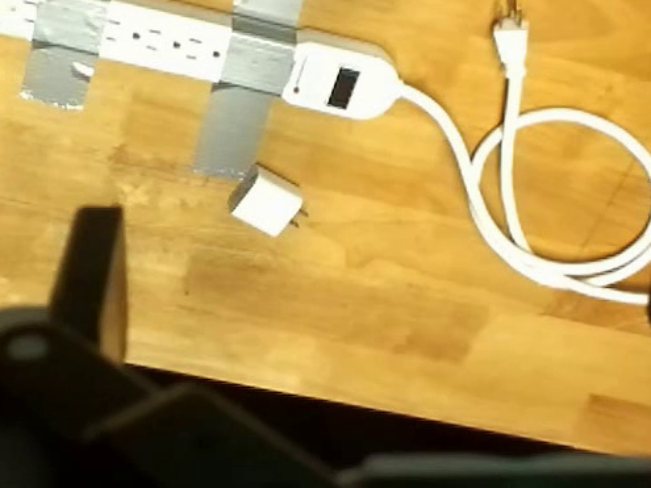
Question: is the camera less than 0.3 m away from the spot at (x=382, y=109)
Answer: no

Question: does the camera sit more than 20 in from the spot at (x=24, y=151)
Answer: yes

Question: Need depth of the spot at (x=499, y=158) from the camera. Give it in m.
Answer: About 0.765 m from the camera.

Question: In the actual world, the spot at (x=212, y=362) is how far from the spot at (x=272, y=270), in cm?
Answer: Estimated: 11.4 cm.

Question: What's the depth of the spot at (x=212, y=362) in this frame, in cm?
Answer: 86.7 cm from the camera.

